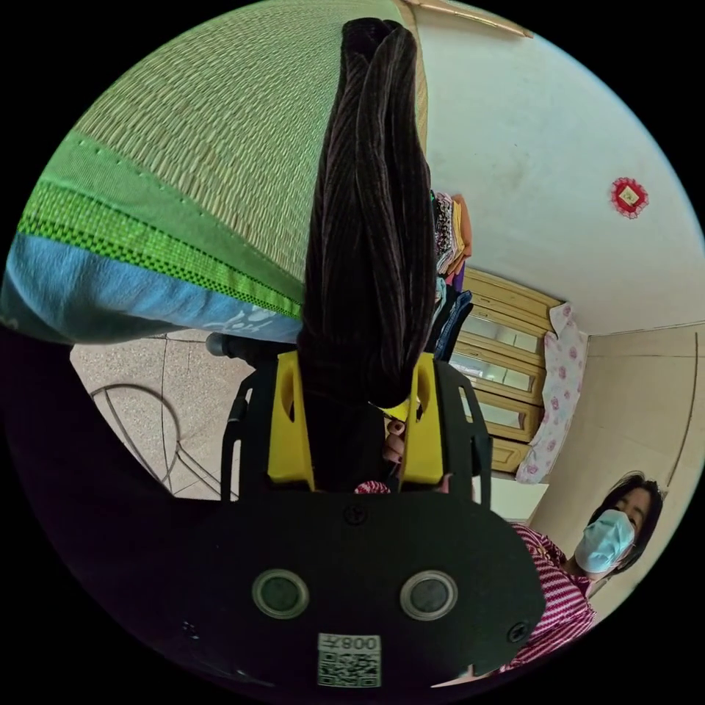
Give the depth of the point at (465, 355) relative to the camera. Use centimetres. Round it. 168
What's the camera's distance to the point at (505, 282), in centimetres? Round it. 152
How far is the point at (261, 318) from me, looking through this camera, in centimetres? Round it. 16
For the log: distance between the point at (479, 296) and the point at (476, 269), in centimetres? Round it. 28
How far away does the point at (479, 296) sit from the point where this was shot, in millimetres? 1595
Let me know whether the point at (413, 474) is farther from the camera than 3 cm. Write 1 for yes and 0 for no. 1
